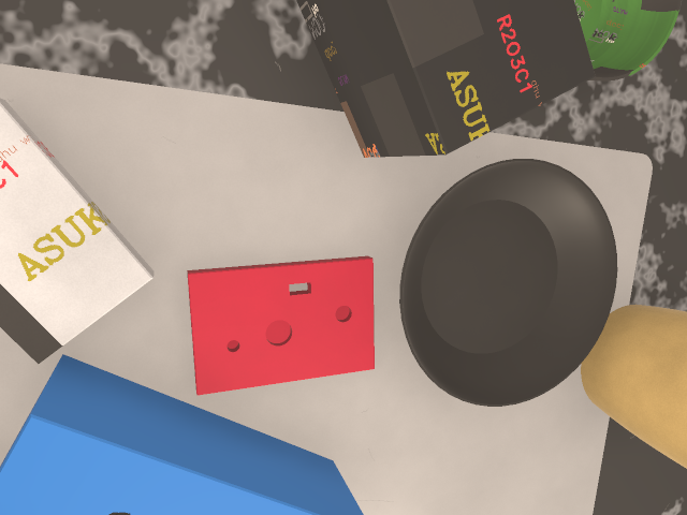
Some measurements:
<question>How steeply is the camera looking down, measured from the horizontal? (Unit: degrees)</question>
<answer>70</answer>
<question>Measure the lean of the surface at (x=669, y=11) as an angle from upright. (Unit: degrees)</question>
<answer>11</answer>
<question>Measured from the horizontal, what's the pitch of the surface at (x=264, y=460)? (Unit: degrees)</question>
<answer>90</answer>
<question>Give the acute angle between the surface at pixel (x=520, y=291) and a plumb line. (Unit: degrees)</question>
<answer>90</answer>
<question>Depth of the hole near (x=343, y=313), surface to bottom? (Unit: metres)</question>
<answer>0.005</answer>
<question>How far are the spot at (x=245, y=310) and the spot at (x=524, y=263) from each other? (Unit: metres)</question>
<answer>0.179</answer>
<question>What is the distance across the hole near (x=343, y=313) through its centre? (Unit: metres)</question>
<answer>0.010</answer>
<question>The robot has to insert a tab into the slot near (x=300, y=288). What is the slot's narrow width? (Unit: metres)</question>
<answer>0.006</answer>
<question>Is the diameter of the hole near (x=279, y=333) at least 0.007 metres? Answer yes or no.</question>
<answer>yes</answer>
